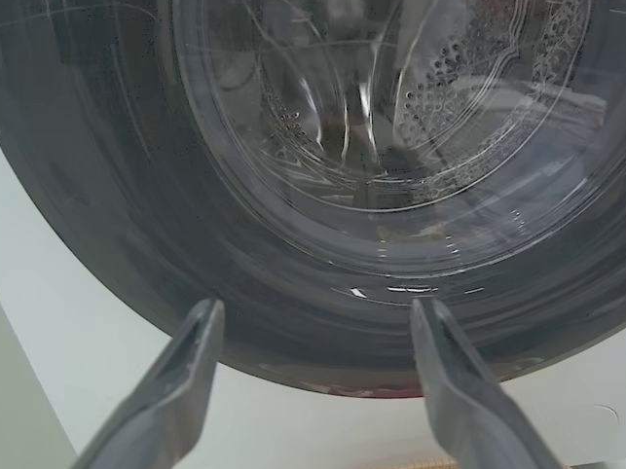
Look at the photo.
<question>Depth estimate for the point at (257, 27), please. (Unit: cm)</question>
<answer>~29.4 cm.</answer>
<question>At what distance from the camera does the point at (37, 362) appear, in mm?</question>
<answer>~362 mm.</answer>
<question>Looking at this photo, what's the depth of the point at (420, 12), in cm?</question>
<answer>~31.0 cm.</answer>
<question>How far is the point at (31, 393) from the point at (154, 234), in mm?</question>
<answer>~565 mm.</answer>
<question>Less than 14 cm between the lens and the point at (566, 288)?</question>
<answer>No.</answer>
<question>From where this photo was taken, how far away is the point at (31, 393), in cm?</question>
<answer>~68.4 cm.</answer>
